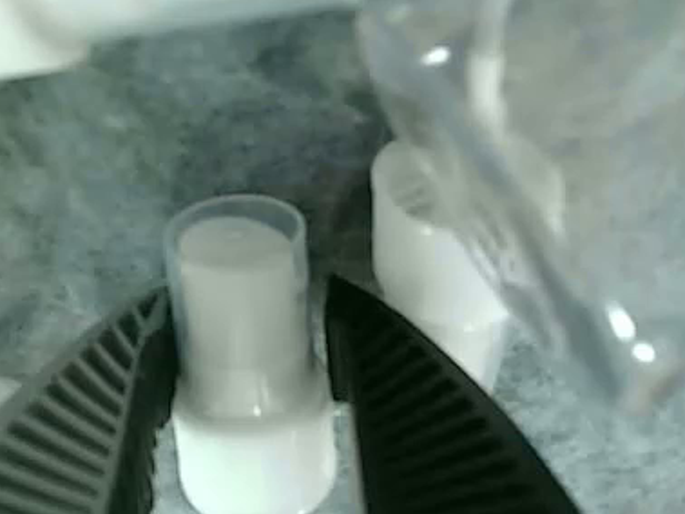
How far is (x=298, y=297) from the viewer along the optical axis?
0.370 ft

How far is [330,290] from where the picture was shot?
0.124 meters

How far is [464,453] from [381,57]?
4.9cm

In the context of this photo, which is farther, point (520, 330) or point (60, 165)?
point (520, 330)

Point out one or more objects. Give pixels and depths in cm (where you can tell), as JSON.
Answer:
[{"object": "grey bench", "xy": [165, 125], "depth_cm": 10.3}, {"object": "clear bottle", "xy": [617, 87]}]

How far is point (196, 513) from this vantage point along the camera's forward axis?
16.8 cm

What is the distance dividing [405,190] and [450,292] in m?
0.017

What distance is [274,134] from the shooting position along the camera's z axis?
0.107 meters

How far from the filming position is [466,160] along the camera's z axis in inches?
4.40

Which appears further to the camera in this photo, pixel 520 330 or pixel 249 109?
pixel 520 330

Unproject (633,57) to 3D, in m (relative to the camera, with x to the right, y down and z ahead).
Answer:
(0.037, -0.026, 0.107)

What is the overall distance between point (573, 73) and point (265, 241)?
0.150 feet

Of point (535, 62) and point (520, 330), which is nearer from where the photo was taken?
point (535, 62)

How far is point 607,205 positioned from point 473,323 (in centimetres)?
2.7

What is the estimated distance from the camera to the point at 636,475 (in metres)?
0.179

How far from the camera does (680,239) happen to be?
0.132m

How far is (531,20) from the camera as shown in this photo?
10.1cm

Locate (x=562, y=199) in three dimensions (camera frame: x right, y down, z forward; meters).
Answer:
(0.032, -0.008, 0.122)
